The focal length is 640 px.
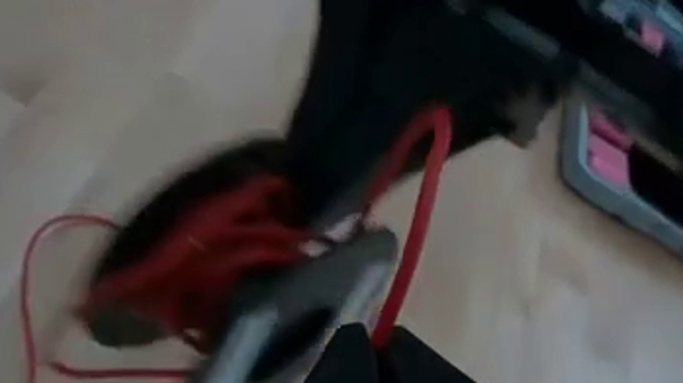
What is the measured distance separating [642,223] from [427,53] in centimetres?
37.9

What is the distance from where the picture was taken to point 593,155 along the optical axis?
0.464 metres

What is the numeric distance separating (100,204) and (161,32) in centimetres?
11.6

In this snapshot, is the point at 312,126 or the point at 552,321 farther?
the point at 552,321

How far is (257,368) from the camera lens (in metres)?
0.138

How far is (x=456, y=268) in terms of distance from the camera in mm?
381

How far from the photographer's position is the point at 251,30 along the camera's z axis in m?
0.393

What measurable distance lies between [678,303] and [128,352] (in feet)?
1.292

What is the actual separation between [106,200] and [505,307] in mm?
238

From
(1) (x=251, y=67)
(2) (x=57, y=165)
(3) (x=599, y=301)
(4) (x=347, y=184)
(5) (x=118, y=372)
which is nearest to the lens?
(4) (x=347, y=184)

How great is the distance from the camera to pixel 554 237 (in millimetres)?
437

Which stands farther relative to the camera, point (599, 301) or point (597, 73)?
point (599, 301)

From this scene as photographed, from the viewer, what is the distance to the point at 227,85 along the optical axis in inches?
14.34

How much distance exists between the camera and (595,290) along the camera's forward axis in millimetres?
432

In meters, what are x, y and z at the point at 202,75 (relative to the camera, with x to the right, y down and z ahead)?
(-0.078, -0.065, 0.360)

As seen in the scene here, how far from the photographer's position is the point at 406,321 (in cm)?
34.6

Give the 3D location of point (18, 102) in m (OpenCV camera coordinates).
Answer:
(-0.154, -0.042, 0.299)

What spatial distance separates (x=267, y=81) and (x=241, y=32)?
0.036 metres

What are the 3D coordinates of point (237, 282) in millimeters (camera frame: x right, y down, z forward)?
(-23, 20, 137)

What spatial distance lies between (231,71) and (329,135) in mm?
224

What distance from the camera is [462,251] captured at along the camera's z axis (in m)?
0.391

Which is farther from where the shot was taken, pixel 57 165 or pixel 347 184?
pixel 57 165

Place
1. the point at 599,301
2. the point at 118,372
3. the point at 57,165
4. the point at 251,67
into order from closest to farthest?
1. the point at 118,372
2. the point at 57,165
3. the point at 251,67
4. the point at 599,301
